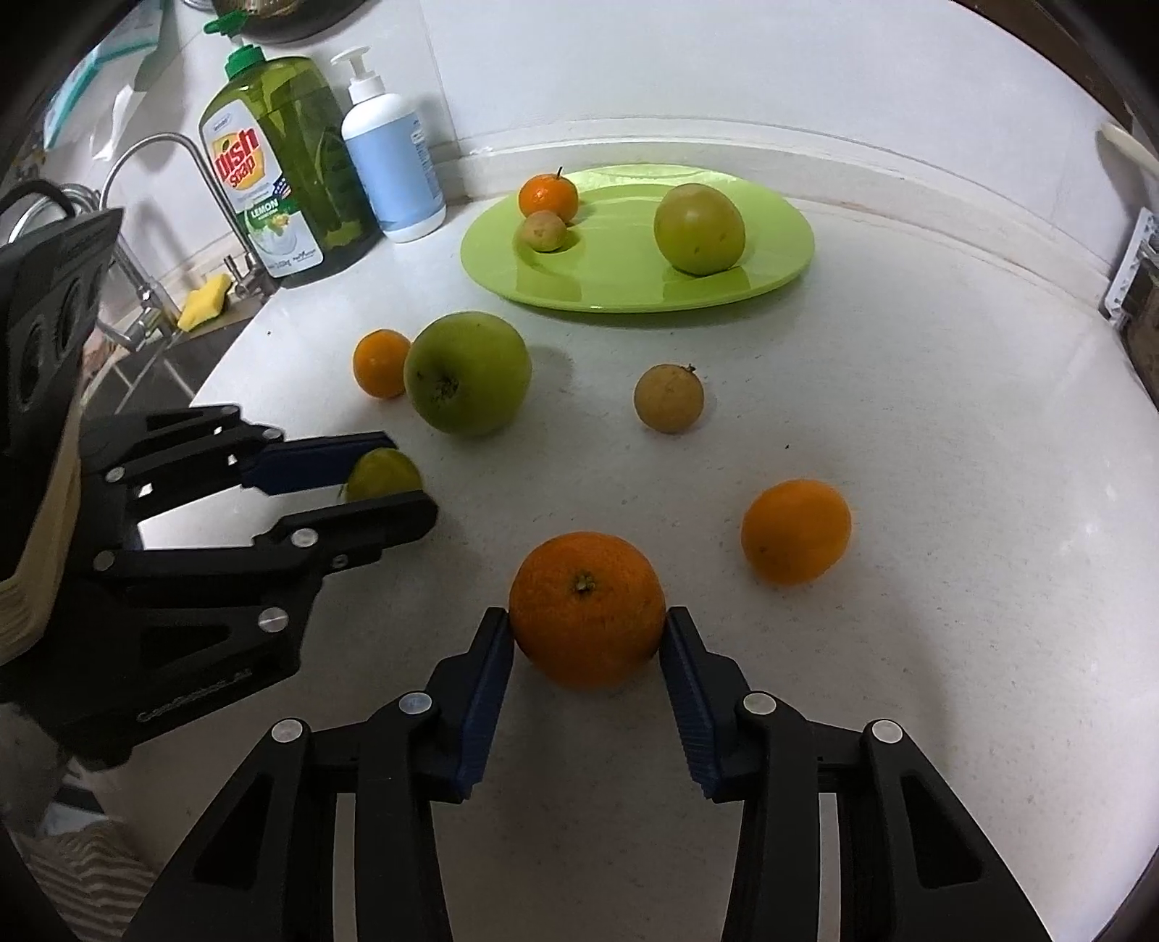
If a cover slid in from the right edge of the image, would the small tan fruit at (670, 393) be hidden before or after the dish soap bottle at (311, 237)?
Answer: Before.
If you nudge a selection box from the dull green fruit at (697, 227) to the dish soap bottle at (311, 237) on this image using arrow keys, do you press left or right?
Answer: Left.
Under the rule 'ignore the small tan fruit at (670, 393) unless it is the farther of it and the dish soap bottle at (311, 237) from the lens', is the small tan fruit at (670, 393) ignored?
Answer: Yes.
